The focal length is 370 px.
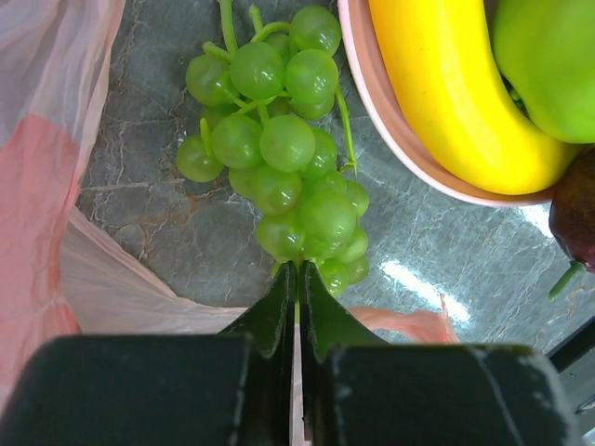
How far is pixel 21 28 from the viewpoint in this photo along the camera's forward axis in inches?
4.87

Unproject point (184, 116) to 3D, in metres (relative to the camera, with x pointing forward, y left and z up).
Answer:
(0.153, 0.050, 0.045)

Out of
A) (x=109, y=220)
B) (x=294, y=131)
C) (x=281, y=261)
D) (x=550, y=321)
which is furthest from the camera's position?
(x=550, y=321)

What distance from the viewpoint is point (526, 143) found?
0.462ft

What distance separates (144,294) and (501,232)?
0.207 metres

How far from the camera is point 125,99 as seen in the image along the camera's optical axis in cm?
14.6

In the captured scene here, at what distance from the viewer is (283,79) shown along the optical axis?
0.123 metres

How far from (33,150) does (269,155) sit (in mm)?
88

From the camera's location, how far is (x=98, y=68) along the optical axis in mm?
132

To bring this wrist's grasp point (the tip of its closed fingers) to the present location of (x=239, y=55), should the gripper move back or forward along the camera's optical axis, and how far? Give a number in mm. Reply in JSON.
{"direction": "back", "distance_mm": 29}

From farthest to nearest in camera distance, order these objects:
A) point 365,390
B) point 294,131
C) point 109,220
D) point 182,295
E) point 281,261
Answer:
1. point 182,295
2. point 109,220
3. point 281,261
4. point 294,131
5. point 365,390

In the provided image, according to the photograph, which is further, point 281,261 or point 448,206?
point 448,206

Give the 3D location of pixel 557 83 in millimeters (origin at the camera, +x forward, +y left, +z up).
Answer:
(113, -80, 44)

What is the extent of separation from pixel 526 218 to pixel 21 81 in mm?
254

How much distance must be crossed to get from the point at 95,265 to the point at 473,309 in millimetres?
232

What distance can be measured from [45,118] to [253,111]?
0.075 metres

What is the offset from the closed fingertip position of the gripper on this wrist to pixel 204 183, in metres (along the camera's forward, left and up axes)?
(0.019, 0.044, 0.038)

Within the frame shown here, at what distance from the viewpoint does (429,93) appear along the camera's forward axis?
0.128m

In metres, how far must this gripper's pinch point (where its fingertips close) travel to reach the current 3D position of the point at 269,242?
0.022

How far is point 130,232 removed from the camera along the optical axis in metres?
0.173

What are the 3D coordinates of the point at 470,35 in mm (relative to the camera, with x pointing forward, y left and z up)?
(118, -55, 62)

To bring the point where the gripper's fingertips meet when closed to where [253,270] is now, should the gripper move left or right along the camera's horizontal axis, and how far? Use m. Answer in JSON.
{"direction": "left", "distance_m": 0.025}

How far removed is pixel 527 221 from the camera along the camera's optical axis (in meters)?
0.218

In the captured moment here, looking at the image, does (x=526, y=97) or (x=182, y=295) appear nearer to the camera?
(x=526, y=97)

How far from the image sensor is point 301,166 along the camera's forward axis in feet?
0.391

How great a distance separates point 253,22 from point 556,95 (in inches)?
4.17

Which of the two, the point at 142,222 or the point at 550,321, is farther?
the point at 550,321
